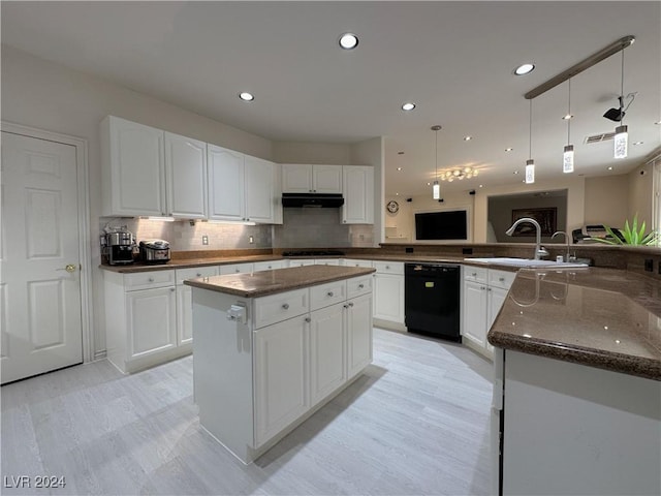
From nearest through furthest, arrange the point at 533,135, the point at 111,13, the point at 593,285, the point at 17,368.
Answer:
1. the point at 593,285
2. the point at 111,13
3. the point at 17,368
4. the point at 533,135

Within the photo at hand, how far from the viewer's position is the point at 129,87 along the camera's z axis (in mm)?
2719

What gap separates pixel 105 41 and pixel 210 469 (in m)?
3.01

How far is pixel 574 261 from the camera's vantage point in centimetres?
240

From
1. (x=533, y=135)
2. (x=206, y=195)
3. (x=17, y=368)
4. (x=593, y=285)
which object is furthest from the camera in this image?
(x=533, y=135)

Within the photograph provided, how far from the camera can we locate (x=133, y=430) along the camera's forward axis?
162 centimetres

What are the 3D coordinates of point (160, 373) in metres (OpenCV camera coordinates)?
(-1.46, 1.07, 2.31)

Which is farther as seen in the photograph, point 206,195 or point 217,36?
point 206,195

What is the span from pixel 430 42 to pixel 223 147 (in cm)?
263

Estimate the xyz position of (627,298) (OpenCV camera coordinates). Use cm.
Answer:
(118, 20, 107)

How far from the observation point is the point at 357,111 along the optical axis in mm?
3236

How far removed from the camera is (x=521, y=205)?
8312mm

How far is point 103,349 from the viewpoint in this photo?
8.46 ft

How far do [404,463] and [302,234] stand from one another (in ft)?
10.9

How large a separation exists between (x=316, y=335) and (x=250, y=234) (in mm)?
2657

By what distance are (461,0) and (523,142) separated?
3448 mm

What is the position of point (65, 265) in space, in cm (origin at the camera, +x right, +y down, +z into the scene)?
(-233, 15, 237)

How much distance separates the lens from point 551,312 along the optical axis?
854 mm

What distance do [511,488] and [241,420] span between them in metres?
1.21

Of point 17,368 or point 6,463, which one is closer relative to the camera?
point 6,463

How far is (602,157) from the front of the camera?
5.08 meters

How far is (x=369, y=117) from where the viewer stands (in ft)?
11.2
